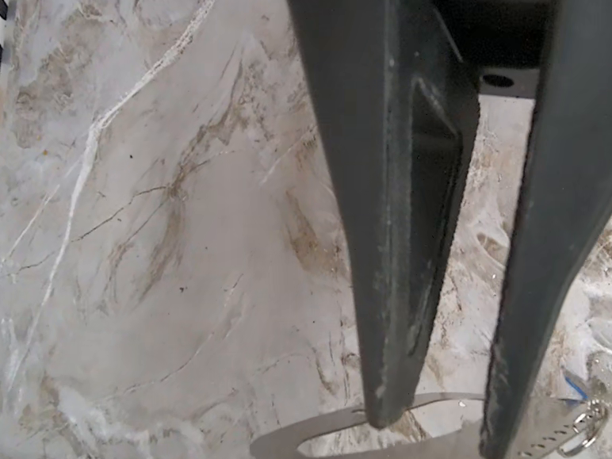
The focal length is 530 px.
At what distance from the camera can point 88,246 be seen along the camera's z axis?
0.479m

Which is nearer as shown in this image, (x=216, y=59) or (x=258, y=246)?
(x=258, y=246)

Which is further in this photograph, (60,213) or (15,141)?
(15,141)

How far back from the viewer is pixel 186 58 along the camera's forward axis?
458mm

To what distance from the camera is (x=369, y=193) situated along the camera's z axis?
0.288 ft

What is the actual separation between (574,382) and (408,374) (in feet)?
0.755

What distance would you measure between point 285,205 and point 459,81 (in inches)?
11.04

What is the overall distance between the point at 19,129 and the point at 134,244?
171 millimetres

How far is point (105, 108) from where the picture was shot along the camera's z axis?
49.2cm

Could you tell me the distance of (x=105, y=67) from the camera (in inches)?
19.67

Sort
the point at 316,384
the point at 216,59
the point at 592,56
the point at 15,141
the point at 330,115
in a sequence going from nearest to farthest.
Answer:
the point at 592,56
the point at 330,115
the point at 316,384
the point at 216,59
the point at 15,141

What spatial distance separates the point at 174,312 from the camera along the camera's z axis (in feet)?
1.402

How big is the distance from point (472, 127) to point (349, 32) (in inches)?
2.17

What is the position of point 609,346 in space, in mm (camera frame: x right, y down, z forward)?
(173, 63, 274)

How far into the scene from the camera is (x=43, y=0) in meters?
0.549

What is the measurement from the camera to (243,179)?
16.32 inches

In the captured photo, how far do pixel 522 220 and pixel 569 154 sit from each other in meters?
0.011

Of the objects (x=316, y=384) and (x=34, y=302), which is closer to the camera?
(x=316, y=384)

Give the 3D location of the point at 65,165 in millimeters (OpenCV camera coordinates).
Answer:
(-196, -49, 505)

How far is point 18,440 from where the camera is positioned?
485mm

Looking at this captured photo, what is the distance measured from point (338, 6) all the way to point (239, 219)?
1.086ft

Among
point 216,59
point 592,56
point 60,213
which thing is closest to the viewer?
point 592,56

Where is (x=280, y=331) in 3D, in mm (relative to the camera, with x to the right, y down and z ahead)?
(-14, 68, 380)
